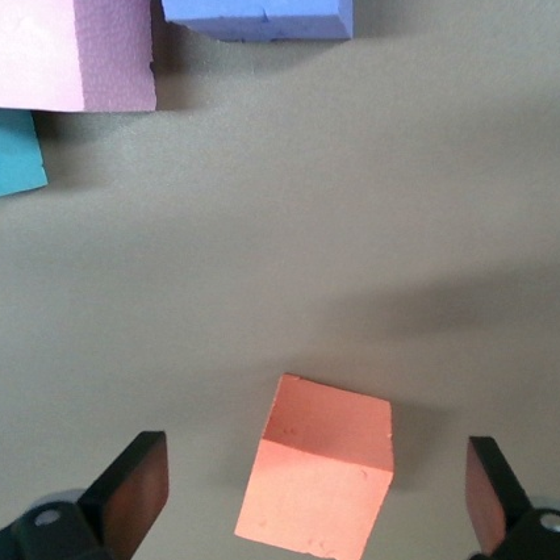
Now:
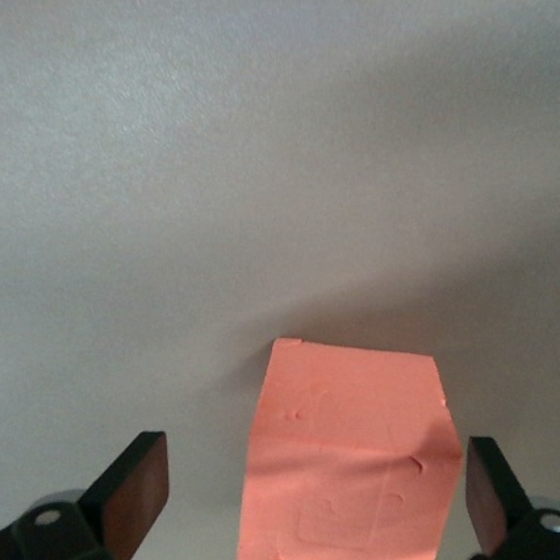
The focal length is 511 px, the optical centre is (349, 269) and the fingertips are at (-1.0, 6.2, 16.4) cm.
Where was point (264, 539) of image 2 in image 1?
[259, 511]
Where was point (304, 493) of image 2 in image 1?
[289, 484]
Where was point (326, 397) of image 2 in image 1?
[312, 421]
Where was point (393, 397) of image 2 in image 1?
[357, 427]
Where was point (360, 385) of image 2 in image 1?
[336, 416]
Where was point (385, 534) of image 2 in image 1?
[338, 517]
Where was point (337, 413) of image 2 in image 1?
[318, 432]
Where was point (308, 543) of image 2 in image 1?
[286, 517]
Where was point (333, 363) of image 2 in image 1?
[320, 397]
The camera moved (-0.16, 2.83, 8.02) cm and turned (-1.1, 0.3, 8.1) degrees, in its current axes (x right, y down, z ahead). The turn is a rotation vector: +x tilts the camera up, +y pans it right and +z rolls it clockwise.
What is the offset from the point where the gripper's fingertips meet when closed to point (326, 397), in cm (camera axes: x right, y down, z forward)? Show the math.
Same point in image 1: (312, 421)
Lens distortion: small
Without the rotation = (312, 421) rotated by (1.1, -0.3, -8.1) degrees = (331, 414)
Parallax in y = 414 - 397 = 17 px
Pixels from centre = 414 - 269 = 145 px
Depth = (focal length × move down - pixels from centre × move ahead) / parallax = (511 × 2.83 - 145 × 8.02) / 17 = (1446.13 - 1162.9) / 17 = 283.23 / 17 = 16.7 cm
Right of the camera = (x - centre x) × depth / focal length = (326 - 349) × 16.7 / 511 = -0.8 cm
Down from the camera = (y - centre y) × depth / focal length = (397 - 269) × 16.7 / 511 = 4.2 cm
From the fingertips = (right, down, depth) - fingertips = (-0.8, 4.2, 16.7) - (-1.0, 6.2, 16.4) = (0.2, -2.0, 0.3) cm
Between the fingers? no
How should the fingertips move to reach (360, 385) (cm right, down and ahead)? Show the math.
Same point in image 1: (336, 416)
Lens distortion: small
Without the rotation = (336, 416) rotated by (1.1, -0.3, -8.1) degrees = (353, 406)
Parallax in y = 406 - 385 = 21 px
Pixels from centre = 406 - 269 = 137 px
Depth = (focal length × move down - pixels from centre × move ahead) / parallax = (511 × 2.83 - 137 × 8.02) / 21 = (1446.13 - 1098.74) / 21 = 347.39 / 21 = 16.5 cm
Right of the camera = (x - centre x) × depth / focal length = (360 - 349) × 16.5 / 511 = 0.4 cm
Down from the camera = (y - centre y) × depth / focal length = (385 - 269) × 16.5 / 511 = 3.7 cm
From the fingertips = (right, down, depth) - fingertips = (0.4, 3.7, 16.5) - (-1.0, 6.2, 16.4) = (1.4, -2.5, 0.1) cm
Between the fingers? no
